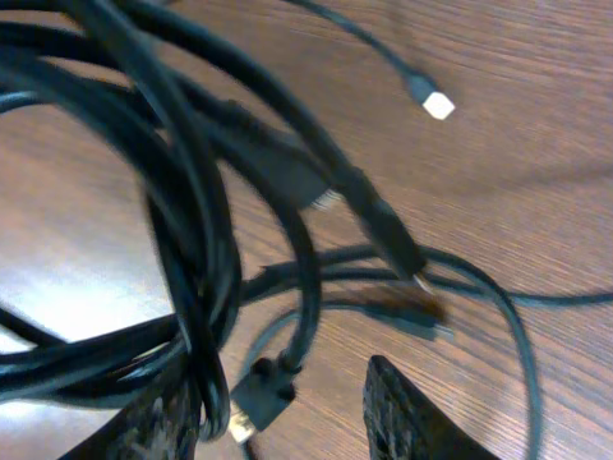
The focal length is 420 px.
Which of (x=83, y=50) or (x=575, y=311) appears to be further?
(x=575, y=311)

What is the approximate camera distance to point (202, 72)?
1.074 ft

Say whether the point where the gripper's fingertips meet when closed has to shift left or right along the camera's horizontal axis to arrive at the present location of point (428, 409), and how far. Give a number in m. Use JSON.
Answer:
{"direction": "right", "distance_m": 0.025}

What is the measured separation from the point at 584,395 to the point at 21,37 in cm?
27.7

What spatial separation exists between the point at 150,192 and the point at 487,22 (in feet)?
0.88

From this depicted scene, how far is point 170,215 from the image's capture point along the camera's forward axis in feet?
0.27

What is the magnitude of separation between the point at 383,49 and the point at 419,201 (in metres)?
0.11

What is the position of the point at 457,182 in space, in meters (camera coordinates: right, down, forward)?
(0.092, -0.029, 0.258)

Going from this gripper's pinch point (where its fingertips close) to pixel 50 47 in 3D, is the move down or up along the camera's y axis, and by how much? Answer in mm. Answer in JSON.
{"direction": "up", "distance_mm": 68}

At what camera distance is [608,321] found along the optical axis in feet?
0.74

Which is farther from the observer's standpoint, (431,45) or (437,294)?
(431,45)

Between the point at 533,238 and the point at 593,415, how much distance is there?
96 millimetres

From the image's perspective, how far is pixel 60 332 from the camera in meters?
0.34

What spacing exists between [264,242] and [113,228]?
13.7 centimetres

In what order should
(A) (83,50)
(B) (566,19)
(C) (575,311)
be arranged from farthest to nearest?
(B) (566,19) > (C) (575,311) > (A) (83,50)

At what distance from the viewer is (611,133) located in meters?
0.24

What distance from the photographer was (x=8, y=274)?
362 millimetres

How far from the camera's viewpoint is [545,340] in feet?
0.76

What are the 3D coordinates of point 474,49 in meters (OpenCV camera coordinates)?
(0.106, -0.115, 0.266)

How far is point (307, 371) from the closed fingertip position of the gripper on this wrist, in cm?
18.4

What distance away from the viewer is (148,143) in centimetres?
7.6

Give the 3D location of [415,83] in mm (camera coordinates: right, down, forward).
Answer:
(71, -95, 273)

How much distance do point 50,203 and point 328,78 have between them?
26.6cm

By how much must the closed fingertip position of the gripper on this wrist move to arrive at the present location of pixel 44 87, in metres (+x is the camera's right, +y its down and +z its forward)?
(-0.041, -0.059, -0.025)

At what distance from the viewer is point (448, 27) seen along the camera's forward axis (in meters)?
0.27

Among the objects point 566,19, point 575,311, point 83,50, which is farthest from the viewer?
point 566,19

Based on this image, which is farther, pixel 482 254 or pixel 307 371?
pixel 307 371
